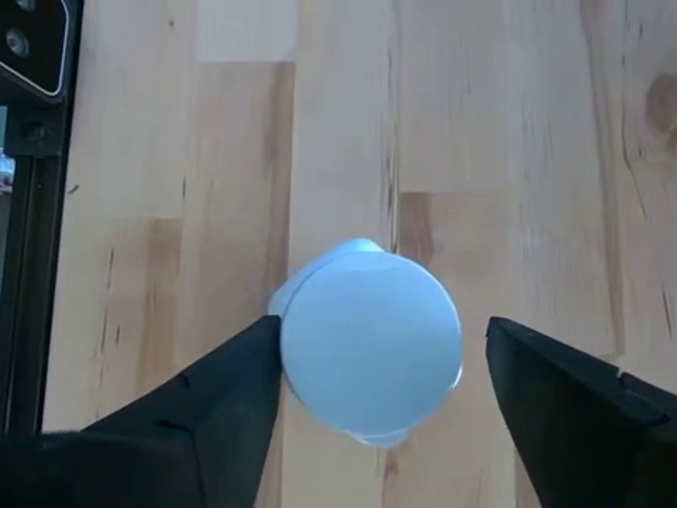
Operator: Could you estimate how far the point at 371,418 is from the camera?
(A) 0.09 m
(B) 0.93 m
(C) 0.43 m
(D) 0.20 m
Robot: (A)
Operator: Could you estimate how far the point at 615,55 is from the camera?
(A) 0.09 m
(B) 0.89 m
(C) 0.41 m
(D) 0.19 m
Robot: (D)
Operator: Could you estimate how far the point at 189,161 is from the camera?
(A) 0.19 m
(B) 0.11 m
Robot: (A)
